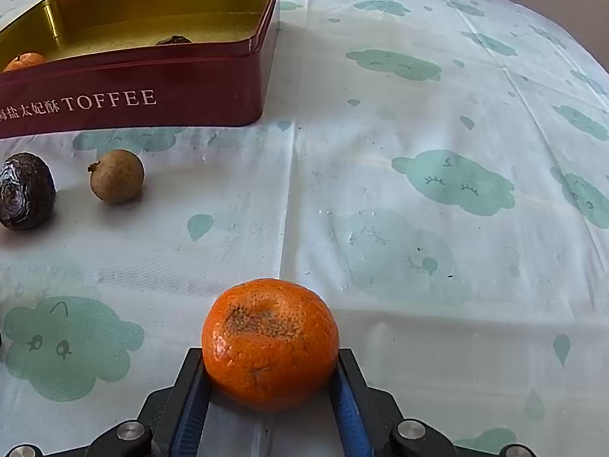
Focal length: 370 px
Taking x to grow rightward, would the offset dx = x_centre - x_object for the small brown fruit @ (x=114, y=175) be positive or negative?

Positive

Switching sharp focus from the orange @ (x=269, y=339) to the small brown fruit @ (x=114, y=175), should the focus distance move farther or nearer?

Farther

In this frame rotated by 180 degrees, is the small brown fruit @ (x=114, y=175) to the left or right of the orange @ (x=269, y=339)?

Right

Using a camera frame where z increases straight out from the lens, is the z value of the small brown fruit @ (x=114, y=175) larger than that of the orange @ (x=269, y=339)?

Yes

